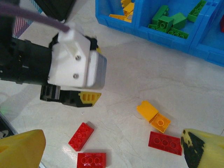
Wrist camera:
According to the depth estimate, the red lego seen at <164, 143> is 0.282 m from the camera.
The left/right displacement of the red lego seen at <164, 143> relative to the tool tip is 0.110 m right.
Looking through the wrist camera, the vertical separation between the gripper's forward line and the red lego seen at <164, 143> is 0.162 m down.
